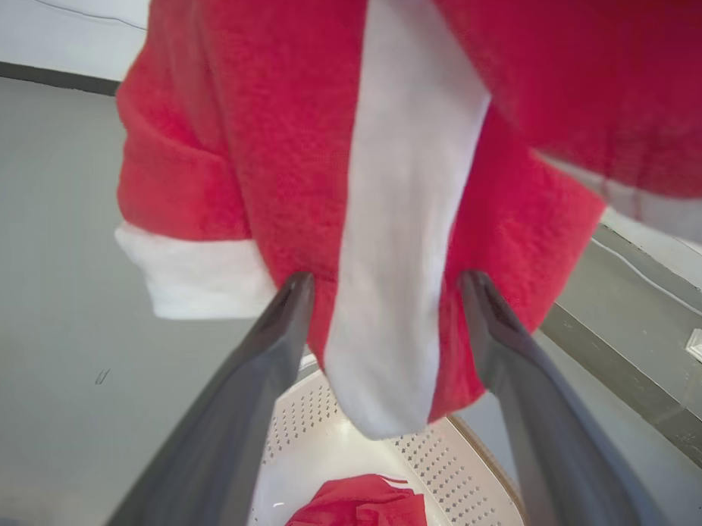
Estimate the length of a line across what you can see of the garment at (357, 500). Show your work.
Actual size ≈ 13.3 cm
Edge pixels: (311, 500), (423, 500)
Size in the image = 423 − 311 = 112 px
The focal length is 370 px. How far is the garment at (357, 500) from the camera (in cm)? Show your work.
Depth = focal length × actual size ÷ size in the image = 370 × 13.3 ÷ 112 = 43.9 cm
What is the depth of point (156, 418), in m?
0.47
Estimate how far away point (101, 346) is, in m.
0.52
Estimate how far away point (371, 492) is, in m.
0.45
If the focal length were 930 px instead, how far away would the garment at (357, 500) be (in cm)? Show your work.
Depth = focal length × actual size ÷ size in the image = 930 × 13.3 ÷ 112 = 110.4 cm
